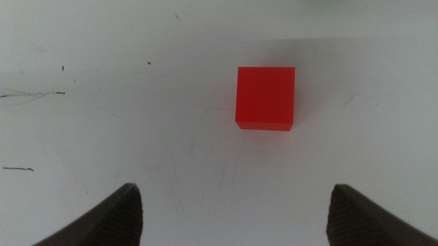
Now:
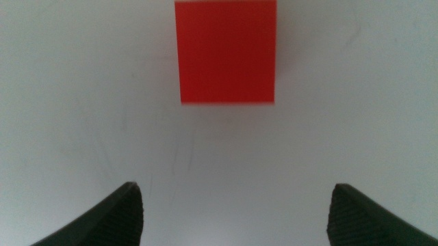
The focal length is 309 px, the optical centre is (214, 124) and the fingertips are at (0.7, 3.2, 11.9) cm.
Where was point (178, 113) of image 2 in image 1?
[229, 144]
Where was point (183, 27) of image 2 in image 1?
[241, 80]
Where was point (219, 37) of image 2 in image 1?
[260, 86]
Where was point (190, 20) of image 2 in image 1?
[245, 77]
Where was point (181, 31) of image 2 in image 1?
[239, 82]
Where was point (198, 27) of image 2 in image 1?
[250, 80]
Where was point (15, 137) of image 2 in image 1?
[117, 155]
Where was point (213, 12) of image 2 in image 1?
[259, 73]
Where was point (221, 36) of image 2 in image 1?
[262, 85]
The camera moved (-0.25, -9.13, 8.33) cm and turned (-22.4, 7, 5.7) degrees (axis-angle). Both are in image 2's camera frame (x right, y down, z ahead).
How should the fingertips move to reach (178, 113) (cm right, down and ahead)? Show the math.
Match in image 1: (229, 144)
Lens distortion: small
Corrected for the turn = (229, 144) rotated by (22.4, -7, -5.7) degrees = (186, 20)
Parallax in y = 20 - 113 = -93 px
Pixels from centre = 20 - 124 = -104 px
Depth = (focal length × move down - pixels from centre × move ahead) / parallax = (309 × (-9.13) - (-104) × 8.33) / (-93) = (-2821.17 - (-866.32)) / (-93) = -1954.85 / (-93) = 21.0 cm
Right of the camera = (x - centre x) × depth / focal length = (178 - 214) × 21.0 / 309 = -2.4 cm
Down from the camera = (y - centre y) × depth / focal length = (113 - 124) × 21.0 / 309 = -0.7 cm
From the fingertips = (right, down, depth) - fingertips = (-2.4, -0.7, 21.0) - (0.7, 3.2, 11.9) = (-3.1, -3.9, 9.1) cm
Is that point where the fingertips would close? no
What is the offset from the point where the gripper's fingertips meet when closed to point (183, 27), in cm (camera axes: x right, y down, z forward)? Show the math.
Match in image 1: (241, 80)
Lens distortion: small
Corrected for the turn = (241, 80) rotated by (22.4, -7, -5.7) degrees = (192, -59)
Parallax in y = -59 - 27 = -86 px
Pixels from centre = -59 - 124 = -183 px
Depth = (focal length × move down - pixels from centre × move ahead) / parallax = (309 × (-9.13) - (-183) × 8.33) / (-86) = (-2821.17 - (-1524.39)) / (-86) = -1296.78 / (-86) = 15.1 cm
Right of the camera = (x - centre x) × depth / focal length = (183 - 214) × 15.1 / 309 = -1.5 cm
Down from the camera = (y - centre y) × depth / focal length = (27 - 124) × 15.1 / 309 = -4.7 cm
From the fingertips = (right, down, depth) - fingertips = (-1.5, -4.7, 15.1) - (0.7, 3.2, 11.9) = (-2.2, -7.9, 3.2) cm
Is that point where the fingertips would close? no
